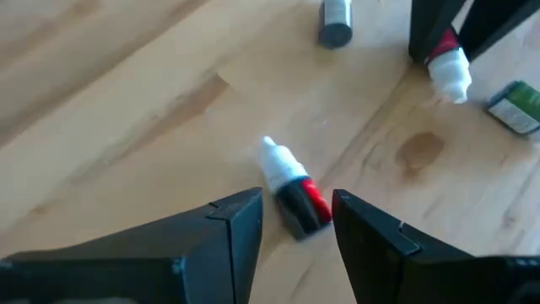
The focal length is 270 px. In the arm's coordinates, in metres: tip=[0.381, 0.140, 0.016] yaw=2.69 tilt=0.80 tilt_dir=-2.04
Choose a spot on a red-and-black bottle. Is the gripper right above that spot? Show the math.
Red-and-black bottle: at (297, 193)
Spot straight below the gripper: (297, 209)
Gap right in the picture ≈ 0.000 m
Gap up in the picture ≈ 0.008 m
Picture right, in the arm's axes = (cos(yaw), sin(yaw)) = (cos(2.69), sin(2.69)) = (-0.900, 0.436)
Picture up, in the arm's axes = (-sin(yaw), cos(yaw)) = (-0.436, -0.900)
Move = gap right × picture right + gap up × picture up = 0.000 × (-0.900, 0.436) + 0.008 × (-0.436, -0.900) = (-0.003, -0.007) m
New position = tip + move = (0.381, 0.140) + (-0.003, -0.007) = (0.378, 0.133) m
Length of the move = √((-0.003)² + (-0.007)²) = 0.008 m
Lined up (within 0.02 m)? 0.008 < 0.02, so yes
